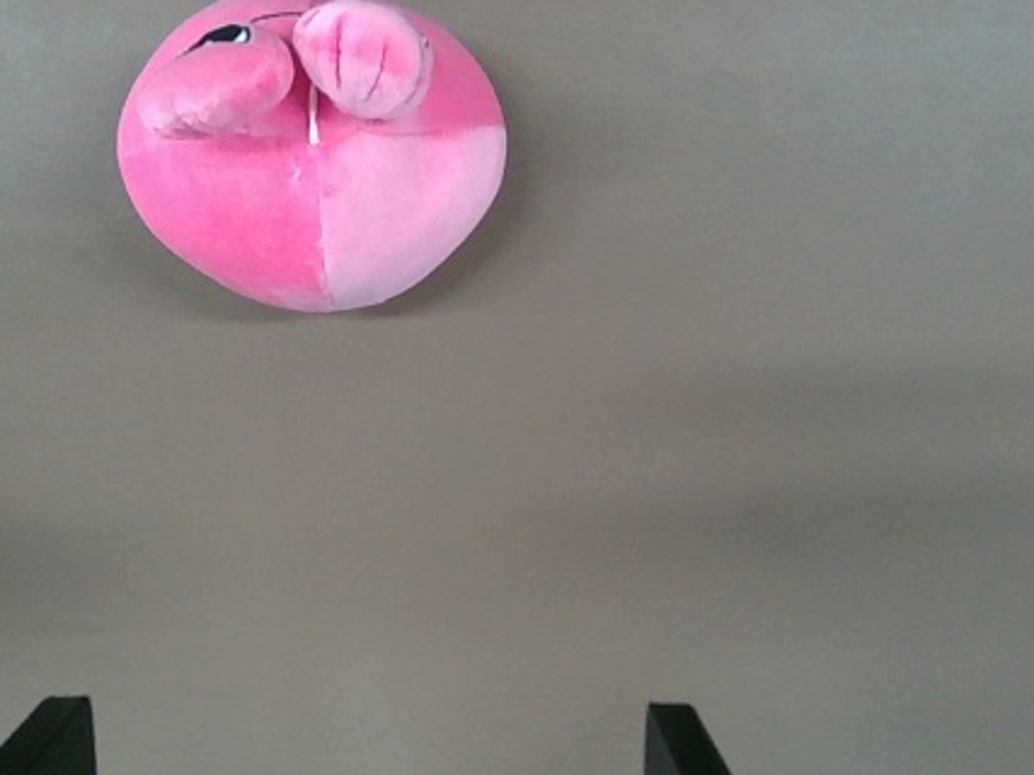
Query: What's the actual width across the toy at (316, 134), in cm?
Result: Something like 16.4 centimeters.
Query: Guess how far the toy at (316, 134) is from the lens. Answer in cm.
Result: It's 38.9 centimeters away.
